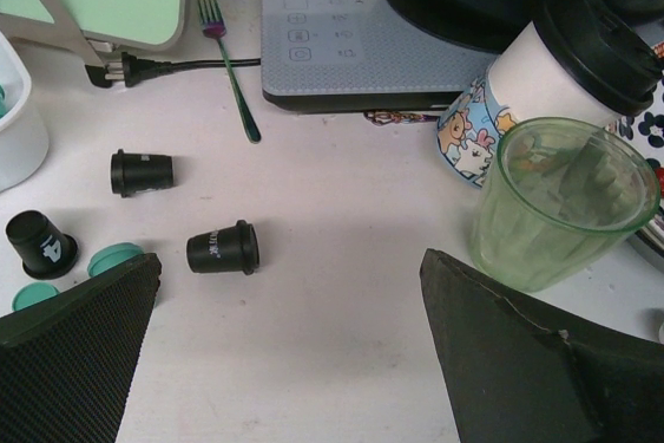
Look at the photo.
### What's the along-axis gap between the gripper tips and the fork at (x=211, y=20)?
0.377 m

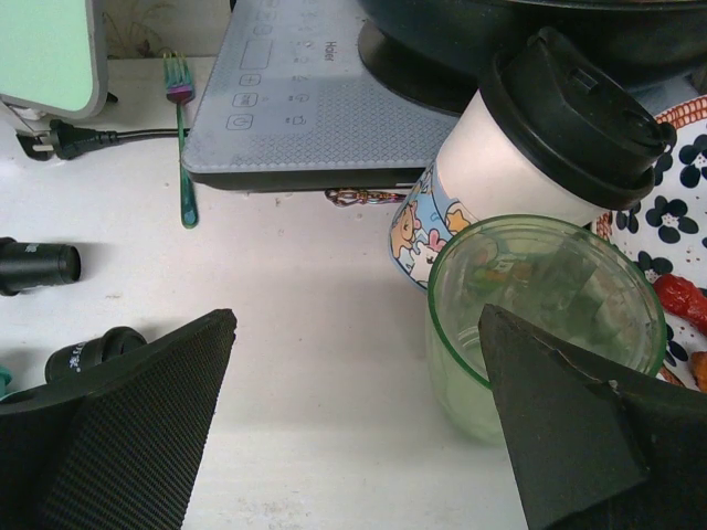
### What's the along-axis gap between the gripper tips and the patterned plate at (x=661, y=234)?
0.084 m

